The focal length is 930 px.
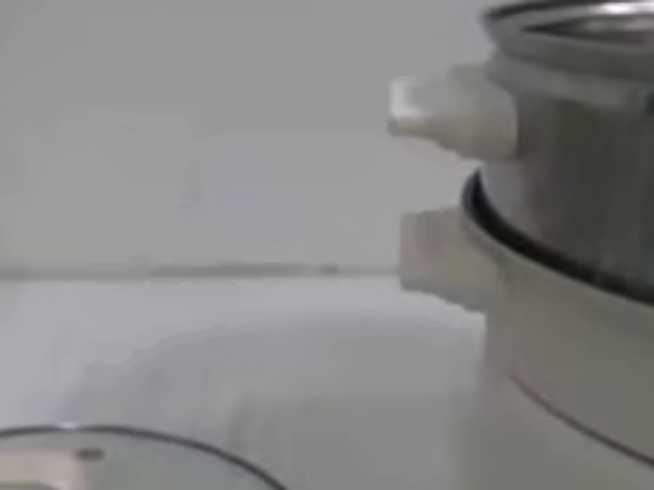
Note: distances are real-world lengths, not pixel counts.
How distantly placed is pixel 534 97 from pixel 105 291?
486 mm

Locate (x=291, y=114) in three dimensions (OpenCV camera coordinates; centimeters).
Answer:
(-2.8, -9.8, 72.7)

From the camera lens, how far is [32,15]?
0.708 meters

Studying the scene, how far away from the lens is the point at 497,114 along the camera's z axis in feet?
1.131

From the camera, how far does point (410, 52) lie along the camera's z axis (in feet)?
2.338

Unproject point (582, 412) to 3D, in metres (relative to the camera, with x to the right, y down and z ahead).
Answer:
(0.090, 0.060, 0.333)

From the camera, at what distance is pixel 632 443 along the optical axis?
317 mm

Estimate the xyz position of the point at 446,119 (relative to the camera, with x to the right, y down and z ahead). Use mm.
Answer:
(43, -44, 351)

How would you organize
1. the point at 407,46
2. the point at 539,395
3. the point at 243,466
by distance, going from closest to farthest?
the point at 539,395 < the point at 243,466 < the point at 407,46

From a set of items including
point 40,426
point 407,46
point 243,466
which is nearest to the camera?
point 243,466

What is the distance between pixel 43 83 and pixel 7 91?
0.030 metres

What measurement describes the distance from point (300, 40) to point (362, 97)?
0.203 feet

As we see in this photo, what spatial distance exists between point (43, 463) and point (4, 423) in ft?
0.629

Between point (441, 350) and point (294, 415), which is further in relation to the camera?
point (441, 350)

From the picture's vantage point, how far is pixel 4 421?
0.539 metres

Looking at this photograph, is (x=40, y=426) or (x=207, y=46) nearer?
(x=40, y=426)

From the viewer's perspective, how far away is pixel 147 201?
749 millimetres

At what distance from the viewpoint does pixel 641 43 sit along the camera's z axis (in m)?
0.472

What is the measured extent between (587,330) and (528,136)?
0.071 metres

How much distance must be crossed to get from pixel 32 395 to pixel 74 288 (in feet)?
0.608

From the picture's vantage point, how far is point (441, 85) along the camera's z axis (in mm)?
370

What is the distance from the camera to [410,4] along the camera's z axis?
0.702 meters

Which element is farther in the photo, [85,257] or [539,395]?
[85,257]
